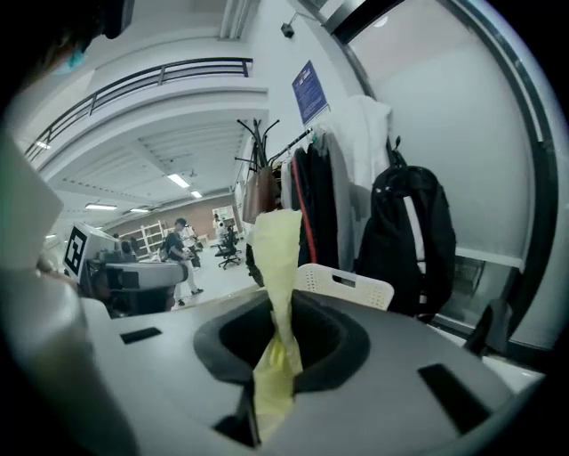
Question: Of the towel seen at (276, 267) and the spot at (340, 262), which has the smaller depth?
Answer: The towel seen at (276, 267)

Question: depth of the spot at (236, 125)
Answer: 73.9 in

Question: Please determine how far apart the towel seen at (276, 267) and the spot at (236, 125) are.
Answer: 102.8 in

Question: What's the z-distance of the spot at (364, 292) from the camera?
Answer: 10.2 in

Question: From the camera, how far is the spot at (385, 210)?
Answer: 13.7 in

Question: Which is closer: the spot at (380, 183), the spot at (184, 117)?
Answer: The spot at (380, 183)

